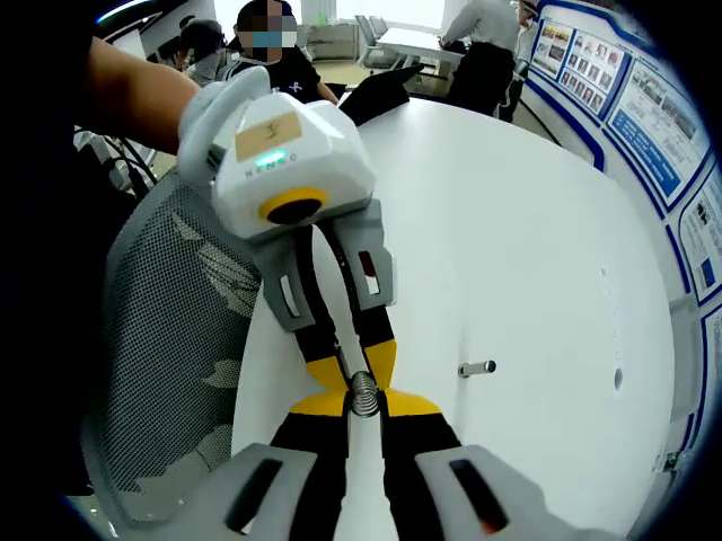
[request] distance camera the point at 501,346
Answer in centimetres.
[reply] Its depth is about 24.1 cm.
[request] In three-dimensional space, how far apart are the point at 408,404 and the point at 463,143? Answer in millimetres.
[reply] roughly 497 mm
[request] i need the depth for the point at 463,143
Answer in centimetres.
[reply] About 40.8 cm from the camera.
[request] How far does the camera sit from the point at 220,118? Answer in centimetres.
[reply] 6.8 cm or so.
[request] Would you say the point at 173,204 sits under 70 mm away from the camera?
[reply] No.
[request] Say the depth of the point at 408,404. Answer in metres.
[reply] The point at 408,404 sits about 0.090 m away.
